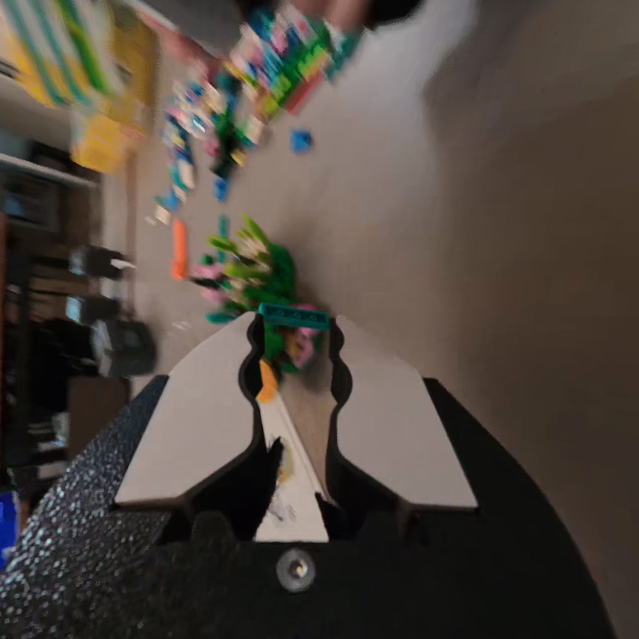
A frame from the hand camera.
Question: How far is the surface at (75, 269) located from the surface at (254, 460)? I need it in centimeters.
Answer: Around 61.8 centimeters, point to point.

Question: I want the one farther from the camera, the surface at (433, 88) or the surface at (75, 269).
Answer: It would be the surface at (75, 269).

Question: For the surface at (21, 103) and the surface at (119, 112), which is farther from the camera?
Answer: Looks like the surface at (21, 103).

Question: which of the surface at (349, 531) and the surface at (254, 460) does the camera see from farther away
Answer: It's the surface at (349, 531).

Question: Give me the depth of the surface at (160, 241). I need it in centimeters.
Answer: Maybe 42.9 centimeters.

Question: I'd like to know the distance between the surface at (119, 112) and the surface at (21, 103). I need it in centimeters.
Answer: ~468.6 centimeters

Question: What's the 3D distance the surface at (433, 88) to the surface at (160, 241)? I need it in centimeters.
Answer: Best guess: 36.5 centimeters.

